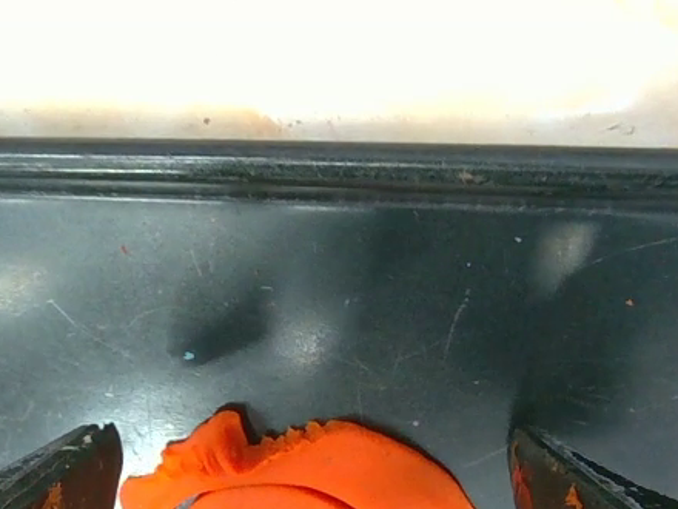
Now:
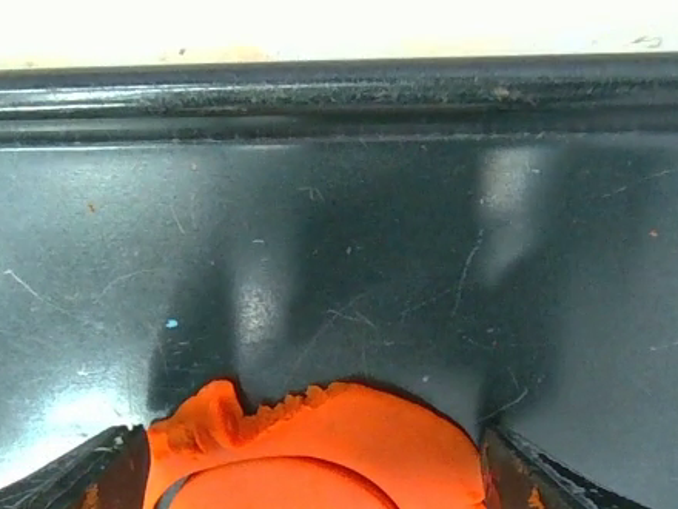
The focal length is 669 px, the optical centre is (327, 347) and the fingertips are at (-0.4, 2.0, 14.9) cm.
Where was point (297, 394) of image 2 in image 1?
[298, 429]
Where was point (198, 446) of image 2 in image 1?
[206, 469]
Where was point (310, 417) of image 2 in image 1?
[308, 450]
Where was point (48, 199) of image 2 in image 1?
[88, 240]
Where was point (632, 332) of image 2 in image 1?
[611, 393]
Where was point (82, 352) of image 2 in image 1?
[110, 376]
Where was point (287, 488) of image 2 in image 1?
out of view
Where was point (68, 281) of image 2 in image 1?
[101, 312]
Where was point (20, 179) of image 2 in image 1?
[65, 222]
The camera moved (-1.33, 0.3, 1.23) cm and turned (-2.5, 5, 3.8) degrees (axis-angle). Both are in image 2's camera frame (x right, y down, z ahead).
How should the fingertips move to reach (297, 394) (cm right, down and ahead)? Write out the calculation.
In image 1: (298, 429)
Lens distortion: small
With the camera's turn undone = (298, 429) rotated by (2.5, -5, -3.8) degrees = (244, 404)
Parallax in x = 244 − 297 = -53 px
Pixels from centre = 244 − 327 = -83 px
Depth = (focal length × move right − pixels from centre × move ahead) / parallax = (669 × (-1.33) − (-83) × 1.23) / (-53) = (-889.77 − (-102.09)) / (-53) = -787.68 / (-53) = 14.9 cm
Right of the camera = (x − centre x) × depth / focal length = (297 − 327) × 14.9 / 669 = -0.7 cm
Down from the camera = (y − centre y) × depth / focal length = (394 − 347) × 14.9 / 669 = 1.0 cm
Offset = (right, down, depth) − fingertips = (-0.7, 1.0, 14.9) − (-0.4, 2.0, 14.9) = (-0.3, -1.0, 0.0) cm
Between the fingers? maybe
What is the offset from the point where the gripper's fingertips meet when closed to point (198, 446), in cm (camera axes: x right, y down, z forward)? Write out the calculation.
In image 1: (206, 469)
Lens distortion: small
With the camera's turn undone = (206, 469) rotated by (2.5, -5, -3.8) degrees = (153, 451)
Parallax in x = 153 − 198 = -45 px
Pixels from centre = 153 − 327 = -174 px
Depth = (focal length × move right − pixels from centre × move ahead) / parallax = (669 × (-1.33) − (-174) × 1.23) / (-45) = (-889.77 − (-214.02)) / (-45) = -675.75 / (-45) = 15.0 cm
Right of the camera = (x − centre x) × depth / focal length = (198 − 327) × 15.0 / 669 = -2.9 cm
Down from the camera = (y − centre y) × depth / focal length = (446 − 347) × 15.0 / 669 = 2.2 cm
Offset = (right, down, depth) − fingertips = (-2.9, 2.2, 15.0) − (-0.4, 2.0, 14.9) = (-2.5, 0.2, 0.1) cm
Between the fingers? maybe
